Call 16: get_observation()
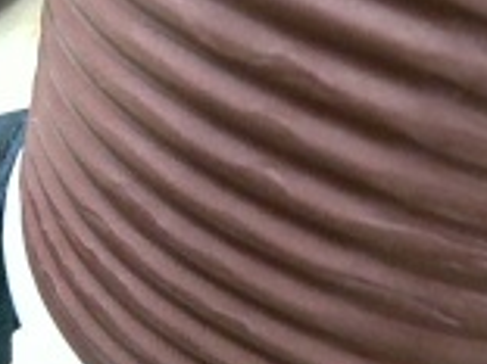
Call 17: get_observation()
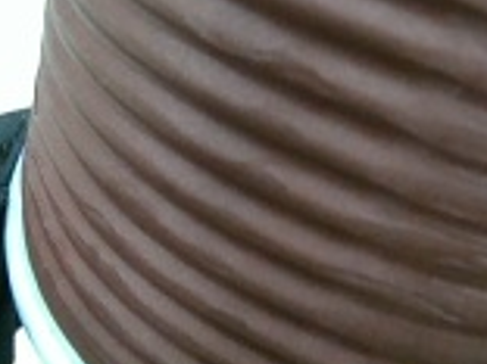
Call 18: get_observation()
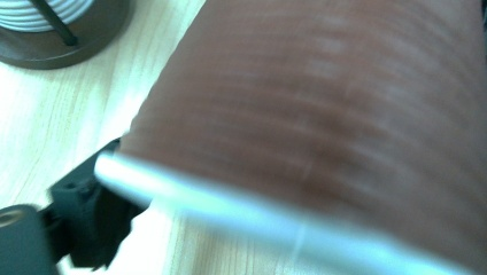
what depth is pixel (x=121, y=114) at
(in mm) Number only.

163

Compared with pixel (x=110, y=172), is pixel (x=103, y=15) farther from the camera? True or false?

true

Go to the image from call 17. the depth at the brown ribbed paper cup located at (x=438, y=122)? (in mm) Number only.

46

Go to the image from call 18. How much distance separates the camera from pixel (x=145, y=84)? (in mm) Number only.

170

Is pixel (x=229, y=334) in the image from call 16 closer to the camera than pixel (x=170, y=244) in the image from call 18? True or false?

true

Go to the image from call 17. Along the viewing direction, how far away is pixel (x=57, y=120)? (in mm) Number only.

63

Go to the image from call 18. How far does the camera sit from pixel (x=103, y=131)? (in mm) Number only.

158

